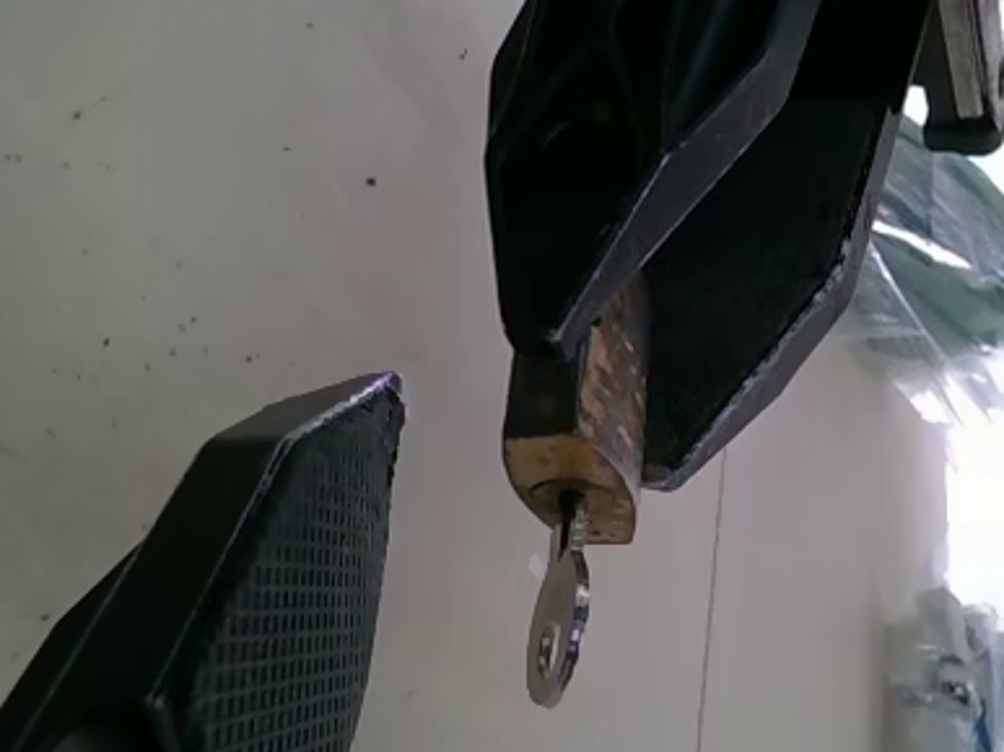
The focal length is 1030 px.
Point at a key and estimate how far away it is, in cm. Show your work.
Position in the image: (559, 621)
Endpoints: (539, 703), (585, 517)
Span in the image = √((585 - 539)² + (703 - 517)²) = 192 px
Physical span ≈ 1.6 cm
Depth = focal length × physical span / span in the image = 1030 × 1.6 / 192 = 8.6 cm
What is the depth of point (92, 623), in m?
0.060
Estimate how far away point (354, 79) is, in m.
0.204
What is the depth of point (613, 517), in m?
0.094
